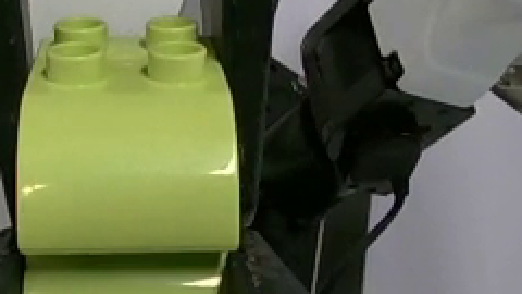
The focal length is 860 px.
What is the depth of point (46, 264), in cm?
13.4
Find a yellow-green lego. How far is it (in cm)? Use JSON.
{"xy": [125, 144], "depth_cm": 12.4}
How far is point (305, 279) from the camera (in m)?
0.513
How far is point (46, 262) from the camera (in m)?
0.134
